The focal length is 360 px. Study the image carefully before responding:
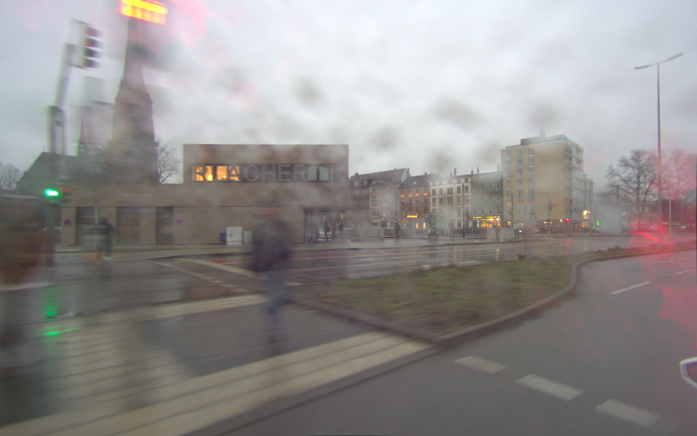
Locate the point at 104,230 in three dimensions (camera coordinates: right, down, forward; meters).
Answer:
(-9.37, 0.38, 13.58)

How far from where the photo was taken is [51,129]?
14708 millimetres

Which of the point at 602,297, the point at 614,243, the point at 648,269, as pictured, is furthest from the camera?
the point at 614,243

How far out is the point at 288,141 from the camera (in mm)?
28193

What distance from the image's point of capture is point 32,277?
3722 millimetres

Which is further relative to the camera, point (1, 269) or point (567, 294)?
point (567, 294)

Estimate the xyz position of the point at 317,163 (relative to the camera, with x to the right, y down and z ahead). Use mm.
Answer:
(-2667, -4331, 28396)

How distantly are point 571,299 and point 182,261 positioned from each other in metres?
26.9

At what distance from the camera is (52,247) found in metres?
3.86

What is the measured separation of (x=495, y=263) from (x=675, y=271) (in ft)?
17.5

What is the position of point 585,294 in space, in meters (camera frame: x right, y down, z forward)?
(4.94, 1.49, 7.53)

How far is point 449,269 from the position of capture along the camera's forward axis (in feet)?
33.2

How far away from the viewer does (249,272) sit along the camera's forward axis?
4.55 m

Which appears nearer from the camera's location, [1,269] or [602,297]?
[1,269]

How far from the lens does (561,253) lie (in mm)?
16963

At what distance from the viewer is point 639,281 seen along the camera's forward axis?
943cm

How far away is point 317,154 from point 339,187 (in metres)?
3.02

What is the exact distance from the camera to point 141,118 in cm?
283

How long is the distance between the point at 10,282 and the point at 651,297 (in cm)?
1033

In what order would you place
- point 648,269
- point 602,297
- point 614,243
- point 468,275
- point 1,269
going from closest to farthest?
1. point 1,269
2. point 602,297
3. point 468,275
4. point 648,269
5. point 614,243

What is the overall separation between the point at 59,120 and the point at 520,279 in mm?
18059

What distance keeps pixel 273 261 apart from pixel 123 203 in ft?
92.6
